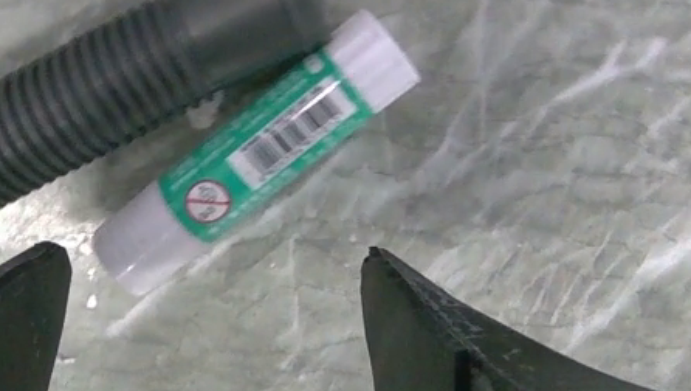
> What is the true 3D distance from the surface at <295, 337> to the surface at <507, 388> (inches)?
4.4in
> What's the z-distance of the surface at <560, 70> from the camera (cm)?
16.5cm
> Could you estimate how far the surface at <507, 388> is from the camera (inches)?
3.1in
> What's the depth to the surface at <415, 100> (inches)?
6.4in
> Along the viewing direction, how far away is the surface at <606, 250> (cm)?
18.7cm
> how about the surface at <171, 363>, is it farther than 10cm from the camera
yes
